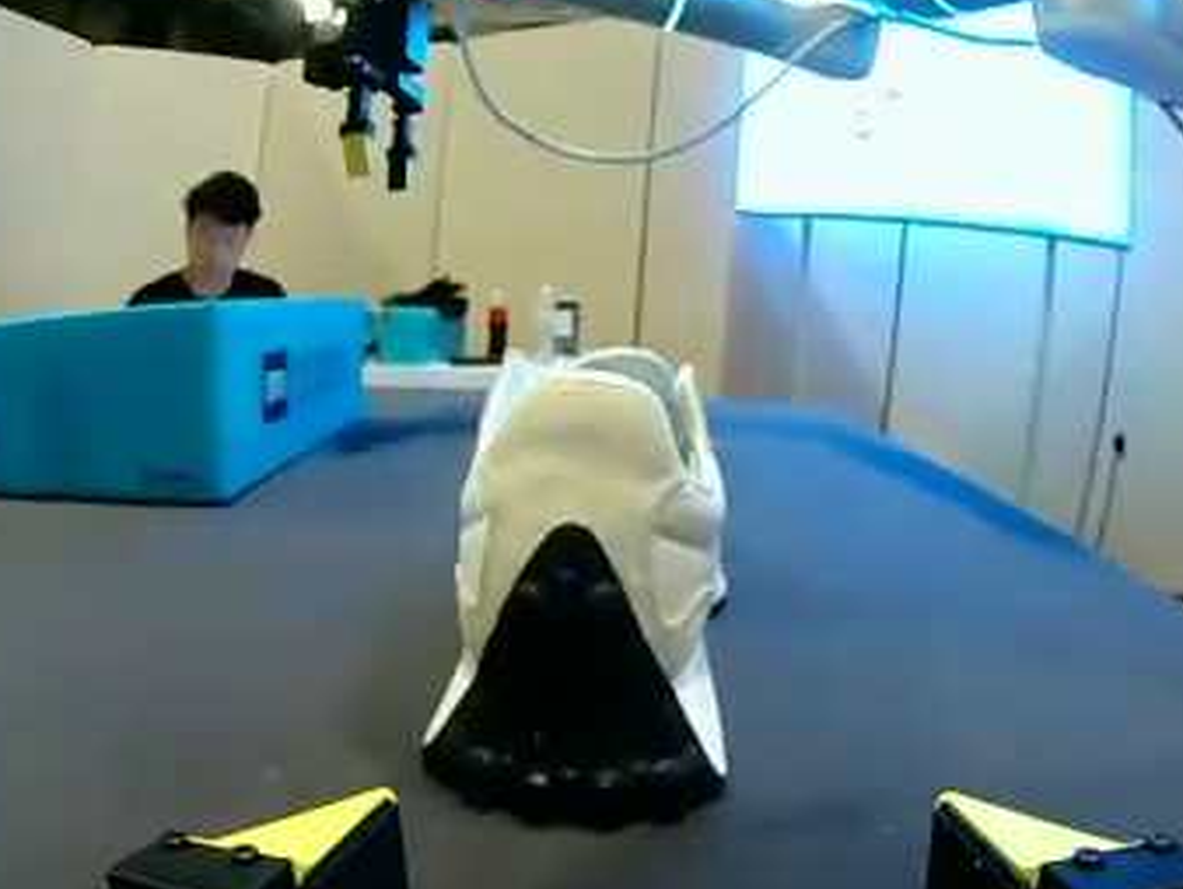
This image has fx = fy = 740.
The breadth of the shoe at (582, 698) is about 74 mm.
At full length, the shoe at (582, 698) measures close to 124 mm.
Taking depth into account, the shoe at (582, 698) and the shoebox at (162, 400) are 417 mm apart.
